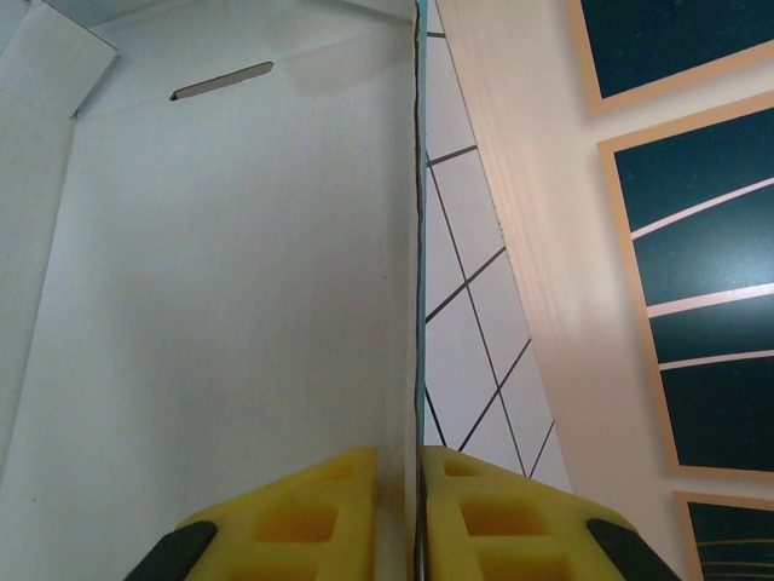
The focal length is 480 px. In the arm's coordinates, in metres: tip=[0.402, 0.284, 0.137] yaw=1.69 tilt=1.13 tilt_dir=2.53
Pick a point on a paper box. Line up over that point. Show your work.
Paper box: pixel (218, 303)
Going straight down, the gripper lands at: (397, 472)
Gap right in the picture ≈ -0.011 m
Gap up in the picture ≈ 0.040 m
Picture right, in the arm's axes = (cos(yaw), sin(yaw)) = (cos(1.69), sin(1.69)) = (-0.119, 0.993)
Picture up, in the arm's axes = (-sin(yaw), cos(yaw)) = (-0.993, -0.119)
Move = gap right * picture right + gap up * picture up = -0.011 * (-0.119, 0.993) + 0.040 * (-0.993, -0.119) = (-0.038, -0.016) m
Target = tip + move = (0.402, 0.284) + (-0.038, -0.016) = (0.364, 0.268) m
Length of the move = sqrt((-0.038)^2 + (-0.016)^2) = 0.041 m
Already lined up (within 0.02 m)? 0.041 >= 0.02, so no
